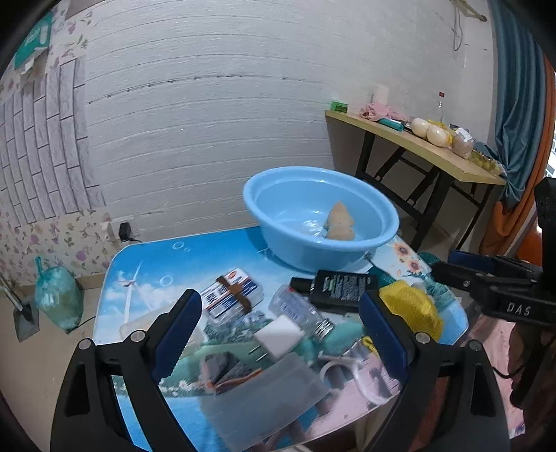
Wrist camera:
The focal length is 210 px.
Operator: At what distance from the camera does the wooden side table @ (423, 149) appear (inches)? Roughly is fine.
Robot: 16
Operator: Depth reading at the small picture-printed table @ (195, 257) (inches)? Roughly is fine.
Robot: 13
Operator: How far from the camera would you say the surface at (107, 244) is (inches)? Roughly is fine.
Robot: 28
